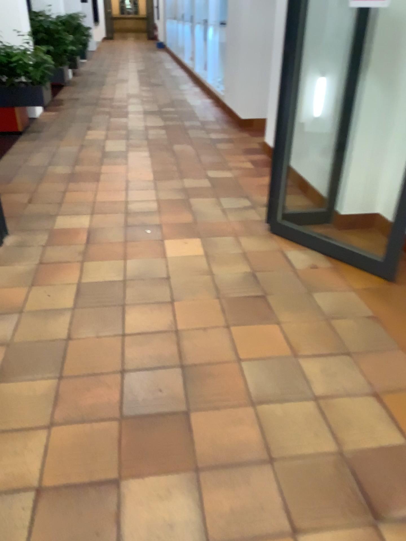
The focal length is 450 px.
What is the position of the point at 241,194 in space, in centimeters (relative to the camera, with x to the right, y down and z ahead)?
(33, -60, 378)

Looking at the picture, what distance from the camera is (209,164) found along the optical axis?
4.46m

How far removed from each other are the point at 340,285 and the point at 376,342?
0.50 meters

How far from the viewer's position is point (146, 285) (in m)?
2.49

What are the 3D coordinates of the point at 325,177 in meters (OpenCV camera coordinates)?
(0.97, -0.69, 3.51)

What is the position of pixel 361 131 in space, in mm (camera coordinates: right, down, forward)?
(1022, -857, 2854)

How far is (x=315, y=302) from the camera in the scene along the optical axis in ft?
7.73

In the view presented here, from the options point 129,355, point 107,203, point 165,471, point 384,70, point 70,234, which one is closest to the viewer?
point 165,471

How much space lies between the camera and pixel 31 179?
4070 millimetres

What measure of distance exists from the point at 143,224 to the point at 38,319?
1.22 metres

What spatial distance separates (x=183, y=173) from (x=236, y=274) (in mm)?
1909

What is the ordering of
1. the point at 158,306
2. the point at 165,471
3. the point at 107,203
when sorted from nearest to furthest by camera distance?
1. the point at 165,471
2. the point at 158,306
3. the point at 107,203

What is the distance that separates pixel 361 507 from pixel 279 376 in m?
0.60

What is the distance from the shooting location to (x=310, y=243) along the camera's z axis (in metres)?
2.87

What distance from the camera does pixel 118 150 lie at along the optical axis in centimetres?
485

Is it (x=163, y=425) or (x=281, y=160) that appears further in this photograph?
(x=281, y=160)

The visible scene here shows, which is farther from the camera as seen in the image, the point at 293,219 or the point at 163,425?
the point at 293,219

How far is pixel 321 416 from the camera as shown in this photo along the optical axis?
5.53 feet

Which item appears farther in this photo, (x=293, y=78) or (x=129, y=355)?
(x=293, y=78)

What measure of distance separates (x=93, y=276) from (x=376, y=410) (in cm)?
163

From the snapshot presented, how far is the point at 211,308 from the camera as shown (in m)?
2.31

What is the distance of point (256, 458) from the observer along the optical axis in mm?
1529

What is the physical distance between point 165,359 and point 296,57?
1908 mm
